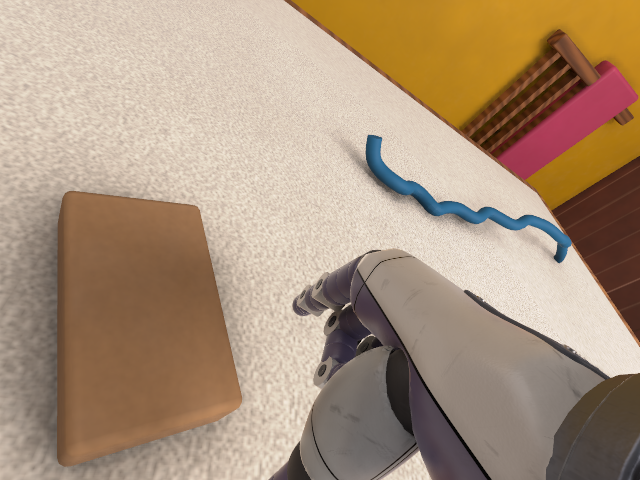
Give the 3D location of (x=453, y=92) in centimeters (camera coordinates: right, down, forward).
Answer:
(66.4, -73.4, 172.8)

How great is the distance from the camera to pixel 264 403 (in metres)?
0.23

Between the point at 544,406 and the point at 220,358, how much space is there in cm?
16.6

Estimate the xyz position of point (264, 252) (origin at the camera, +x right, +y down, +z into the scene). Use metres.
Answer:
(-0.049, 0.011, 0.308)

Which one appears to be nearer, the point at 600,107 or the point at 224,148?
the point at 224,148

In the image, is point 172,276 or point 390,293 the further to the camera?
point 172,276

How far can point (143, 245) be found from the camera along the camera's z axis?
0.21 meters

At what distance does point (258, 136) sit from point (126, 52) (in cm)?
15.3

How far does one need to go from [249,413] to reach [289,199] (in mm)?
216

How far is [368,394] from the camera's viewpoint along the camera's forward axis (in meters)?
0.09

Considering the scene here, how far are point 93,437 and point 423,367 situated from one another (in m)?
0.14

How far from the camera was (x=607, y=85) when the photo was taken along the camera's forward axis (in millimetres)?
1635

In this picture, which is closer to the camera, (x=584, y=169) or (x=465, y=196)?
(x=465, y=196)

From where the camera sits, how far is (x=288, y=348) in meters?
0.27

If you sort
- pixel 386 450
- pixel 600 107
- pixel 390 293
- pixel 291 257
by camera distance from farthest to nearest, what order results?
1. pixel 600 107
2. pixel 291 257
3. pixel 390 293
4. pixel 386 450

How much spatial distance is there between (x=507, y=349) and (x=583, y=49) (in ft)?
6.95

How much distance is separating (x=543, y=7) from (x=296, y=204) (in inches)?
68.14

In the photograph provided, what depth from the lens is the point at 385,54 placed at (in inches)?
62.26

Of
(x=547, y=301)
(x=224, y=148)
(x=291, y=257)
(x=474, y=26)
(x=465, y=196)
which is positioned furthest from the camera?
(x=474, y=26)

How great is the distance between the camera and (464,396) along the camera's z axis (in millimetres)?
72

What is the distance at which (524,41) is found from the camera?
156.0 centimetres

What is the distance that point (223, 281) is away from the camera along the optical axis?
0.872 feet

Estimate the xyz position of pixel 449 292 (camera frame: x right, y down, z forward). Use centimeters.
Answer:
(3.9, 1.6, 10.4)
